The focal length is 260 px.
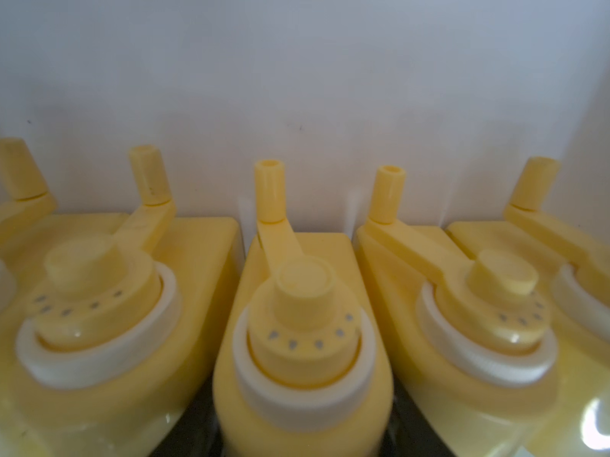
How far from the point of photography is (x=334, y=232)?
14.0cm

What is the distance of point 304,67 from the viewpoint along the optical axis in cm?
10.2

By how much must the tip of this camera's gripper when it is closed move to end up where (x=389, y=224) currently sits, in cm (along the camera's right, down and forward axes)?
(3.5, -4.9, 1.1)

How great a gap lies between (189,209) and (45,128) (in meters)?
0.064

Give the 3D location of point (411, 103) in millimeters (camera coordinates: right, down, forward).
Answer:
(47, -52, 111)

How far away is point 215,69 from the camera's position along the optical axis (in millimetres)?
101

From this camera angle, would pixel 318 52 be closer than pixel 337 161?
Yes

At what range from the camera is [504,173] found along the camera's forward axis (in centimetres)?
12.9

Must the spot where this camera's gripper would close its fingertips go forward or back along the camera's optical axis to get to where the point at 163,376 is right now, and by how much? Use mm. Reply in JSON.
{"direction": "back", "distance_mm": 33}

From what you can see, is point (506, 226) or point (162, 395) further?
point (506, 226)

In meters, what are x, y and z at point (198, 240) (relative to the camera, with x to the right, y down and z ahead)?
(-0.046, 0.004, 0.110)

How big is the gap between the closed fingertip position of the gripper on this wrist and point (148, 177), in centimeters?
9.0

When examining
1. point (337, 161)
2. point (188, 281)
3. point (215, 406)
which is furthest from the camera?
point (337, 161)

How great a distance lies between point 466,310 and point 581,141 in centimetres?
11.9

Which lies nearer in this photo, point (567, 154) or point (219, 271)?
point (219, 271)

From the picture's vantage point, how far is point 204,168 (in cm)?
11.9

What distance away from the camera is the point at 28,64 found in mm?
96

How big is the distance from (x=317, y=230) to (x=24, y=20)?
138 millimetres

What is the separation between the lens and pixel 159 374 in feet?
0.208

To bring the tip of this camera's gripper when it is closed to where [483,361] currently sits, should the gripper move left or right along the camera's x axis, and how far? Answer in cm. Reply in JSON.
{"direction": "right", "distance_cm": 4.5}

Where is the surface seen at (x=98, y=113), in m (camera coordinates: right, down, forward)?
(-0.086, -0.045, 0.106)

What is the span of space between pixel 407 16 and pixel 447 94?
3.4 centimetres

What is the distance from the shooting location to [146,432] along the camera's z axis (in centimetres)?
6.4

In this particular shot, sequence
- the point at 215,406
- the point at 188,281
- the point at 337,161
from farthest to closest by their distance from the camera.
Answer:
1. the point at 337,161
2. the point at 188,281
3. the point at 215,406

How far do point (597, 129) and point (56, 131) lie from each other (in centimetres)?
24.4

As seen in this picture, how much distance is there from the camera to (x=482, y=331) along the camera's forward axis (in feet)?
0.222

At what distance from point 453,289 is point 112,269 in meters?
0.091
